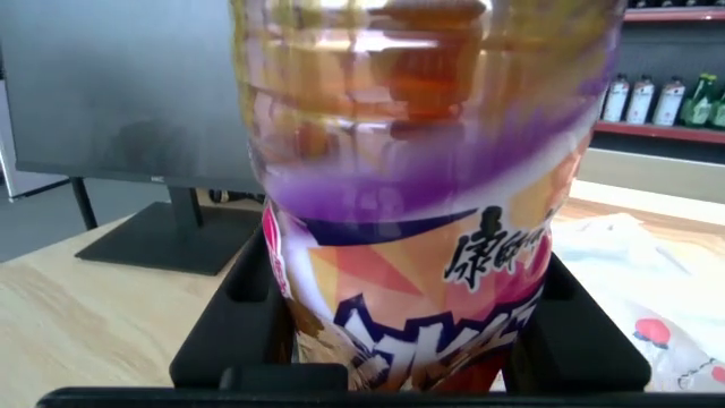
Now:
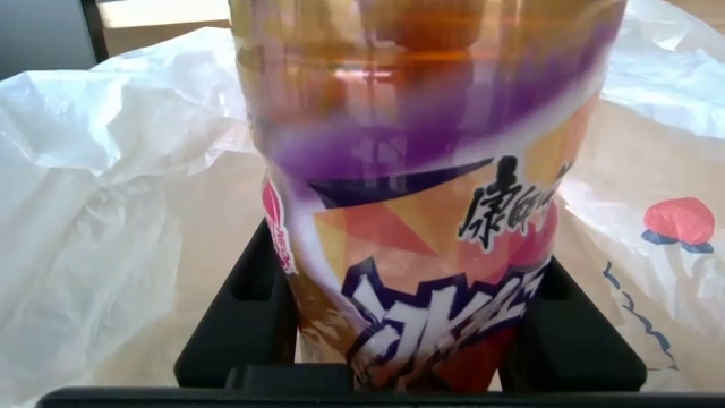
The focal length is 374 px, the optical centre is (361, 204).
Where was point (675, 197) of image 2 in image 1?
[659, 321]
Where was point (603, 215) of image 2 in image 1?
[621, 322]
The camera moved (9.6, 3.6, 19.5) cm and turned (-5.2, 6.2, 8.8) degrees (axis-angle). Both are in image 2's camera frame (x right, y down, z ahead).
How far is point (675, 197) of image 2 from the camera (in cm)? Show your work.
In image 1: (659, 321)
Lens distortion: small
Corrected for the turn = (659, 321) rotated by (5.2, -6.2, -8.8) degrees = (604, 238)
Disparity in x = 604 - 675 = -71 px
Pixels from centre = 604 - 361 = 243 px
Depth = (focal length * move right - pixels from centre * move ahead) / disparity = (374 * 9.6 - 243 * 19.5) / (-71) = (3590.4 - 4738.5) / (-71) = -1148.1 / (-71) = 16.2 cm
